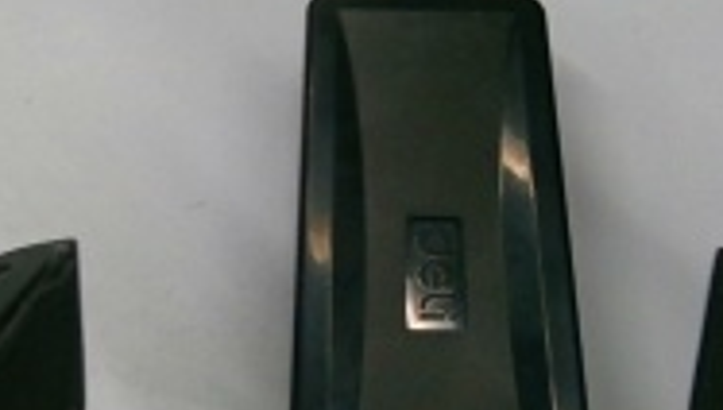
Query: Point to the eraser.
Result: <446, 326>
